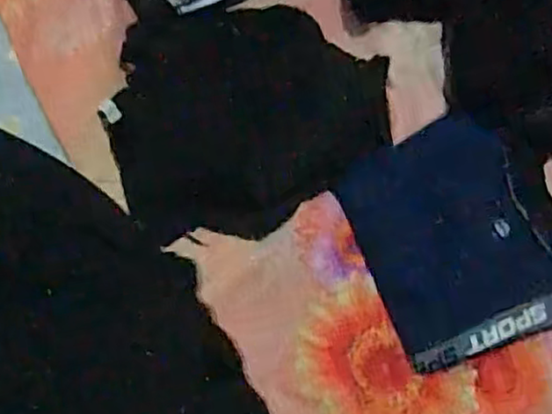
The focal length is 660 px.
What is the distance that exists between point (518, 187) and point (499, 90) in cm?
15.2

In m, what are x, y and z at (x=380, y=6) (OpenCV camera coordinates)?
(0.177, -0.342, 1.127)

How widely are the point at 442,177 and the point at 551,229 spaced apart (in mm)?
167

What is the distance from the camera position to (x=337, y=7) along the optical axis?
1024 millimetres

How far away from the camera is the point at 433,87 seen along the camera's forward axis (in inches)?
40.06

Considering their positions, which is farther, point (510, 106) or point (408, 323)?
point (510, 106)

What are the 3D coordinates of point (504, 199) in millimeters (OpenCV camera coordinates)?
(326, -11, 973)

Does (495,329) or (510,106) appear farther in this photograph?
(510,106)

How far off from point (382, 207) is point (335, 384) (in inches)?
10.15

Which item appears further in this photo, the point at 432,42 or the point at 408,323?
the point at 432,42

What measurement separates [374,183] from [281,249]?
178mm

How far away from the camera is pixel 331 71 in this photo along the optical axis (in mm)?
1002

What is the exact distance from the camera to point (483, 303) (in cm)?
91.8

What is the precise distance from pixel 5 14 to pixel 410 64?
2.047ft

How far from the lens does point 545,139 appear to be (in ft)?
3.304

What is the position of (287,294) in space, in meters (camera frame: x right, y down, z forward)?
(0.015, 0.116, 0.892)

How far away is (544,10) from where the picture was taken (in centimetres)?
105.0

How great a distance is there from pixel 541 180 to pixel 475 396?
32.9 centimetres

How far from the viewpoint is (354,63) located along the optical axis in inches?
39.93

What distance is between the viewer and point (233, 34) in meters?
0.976

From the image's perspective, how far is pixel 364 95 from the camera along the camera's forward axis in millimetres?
1007
